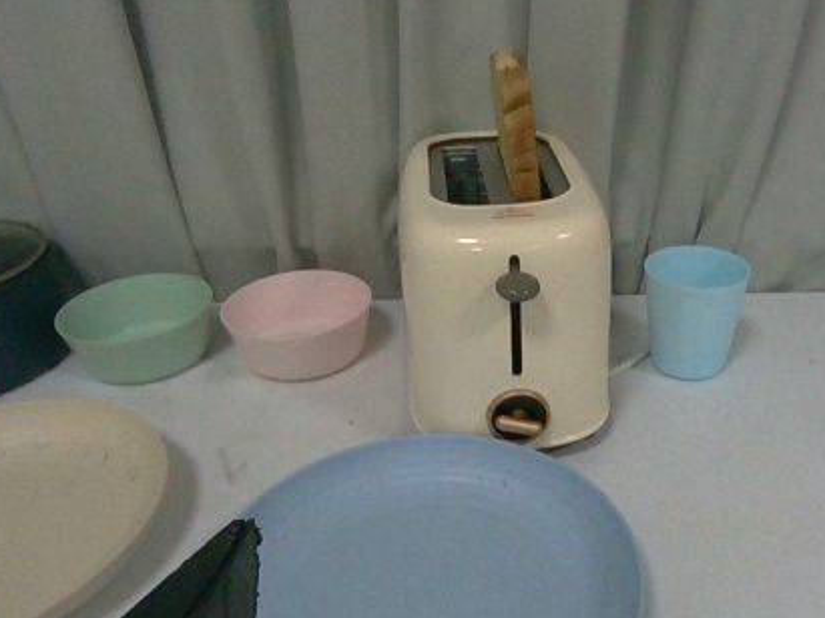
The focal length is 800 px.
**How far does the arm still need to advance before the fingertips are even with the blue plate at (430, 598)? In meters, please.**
approx. 0.221m

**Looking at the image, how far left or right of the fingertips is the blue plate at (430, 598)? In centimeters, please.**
3.9cm to the left

